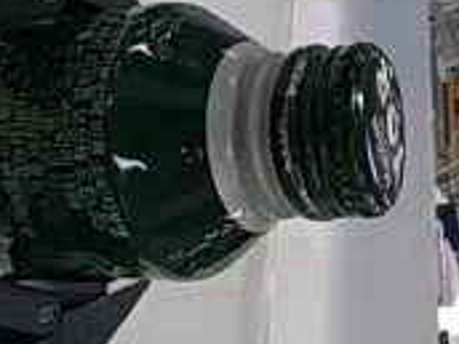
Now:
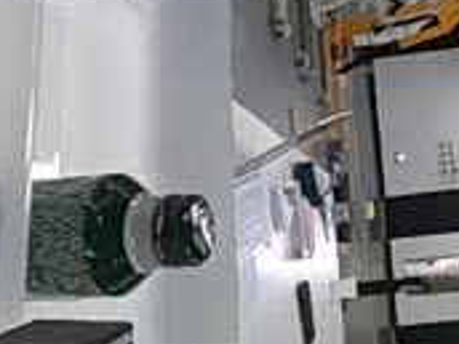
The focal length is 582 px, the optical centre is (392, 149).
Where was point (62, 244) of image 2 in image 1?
moved
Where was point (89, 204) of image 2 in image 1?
moved
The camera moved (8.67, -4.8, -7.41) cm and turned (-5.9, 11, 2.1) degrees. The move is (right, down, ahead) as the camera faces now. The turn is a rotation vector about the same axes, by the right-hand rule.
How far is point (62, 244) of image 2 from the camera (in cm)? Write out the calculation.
Same point in image 1: it moved, so can't triangulate
Estimated depth ≈ 24.9 cm
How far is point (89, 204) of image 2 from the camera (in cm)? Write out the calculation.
Same point in image 1: it moved, so can't triangulate
Estimated depth ≈ 25.2 cm
